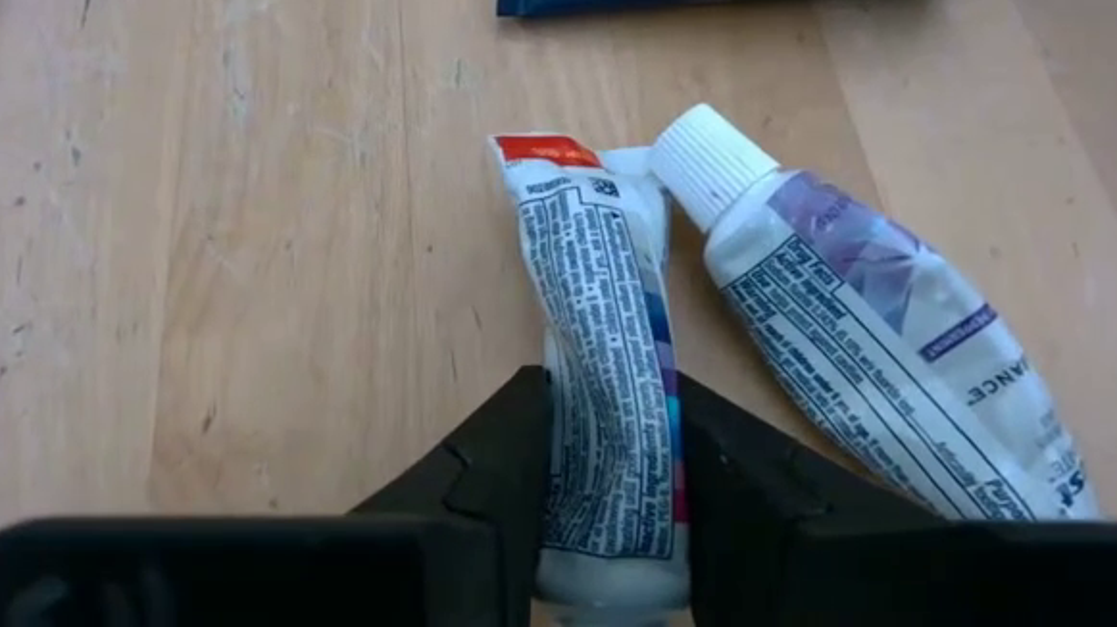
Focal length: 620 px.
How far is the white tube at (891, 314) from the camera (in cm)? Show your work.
Actual span ≈ 3.1 cm
Endpoints: (796, 403), (947, 263)
Apparent span = √((947 - 796)² + (403 - 263)²) = 206 px
Distance = focal length × actual span / apparent span = 620 × 3.1 / 206 = 9.3 cm
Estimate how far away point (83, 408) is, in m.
0.105
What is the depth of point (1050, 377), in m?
0.110
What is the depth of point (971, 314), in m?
0.092
